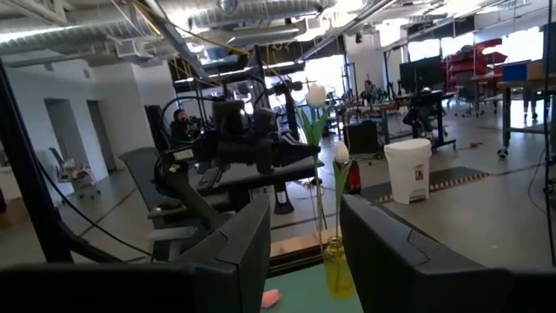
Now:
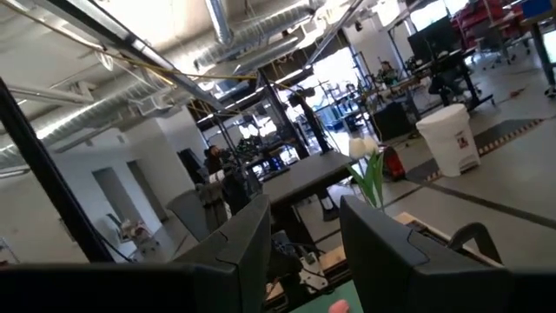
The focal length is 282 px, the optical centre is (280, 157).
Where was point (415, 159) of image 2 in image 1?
[373, 178]
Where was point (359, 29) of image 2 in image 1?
[358, 42]
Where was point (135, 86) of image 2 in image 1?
[118, 23]
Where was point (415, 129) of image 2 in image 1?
[382, 150]
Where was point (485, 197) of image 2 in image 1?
[423, 229]
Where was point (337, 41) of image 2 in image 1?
[335, 45]
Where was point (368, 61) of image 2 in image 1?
[358, 74]
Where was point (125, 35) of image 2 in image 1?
out of view
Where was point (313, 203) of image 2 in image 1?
[268, 193]
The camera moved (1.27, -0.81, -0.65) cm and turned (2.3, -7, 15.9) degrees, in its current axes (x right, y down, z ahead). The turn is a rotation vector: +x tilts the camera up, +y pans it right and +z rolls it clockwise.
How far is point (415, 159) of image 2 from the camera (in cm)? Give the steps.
In image 1: (373, 178)
Lens distortion: small
Without the rotation = (373, 178) rotated by (-2.3, 7, -15.9) degrees = (417, 158)
Parallax in x = 417 − 415 = 2 px, too small to triangulate
Estimated depth ≈ 370.5 cm
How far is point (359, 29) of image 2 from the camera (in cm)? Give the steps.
In image 1: (358, 42)
Lens distortion: small
Without the rotation = (358, 42) rotated by (-2.3, 7, -15.9) degrees = (360, 29)
Parallax in x = 360 − 359 = 1 px, too small to triangulate
Estimated depth ≈ 545.2 cm
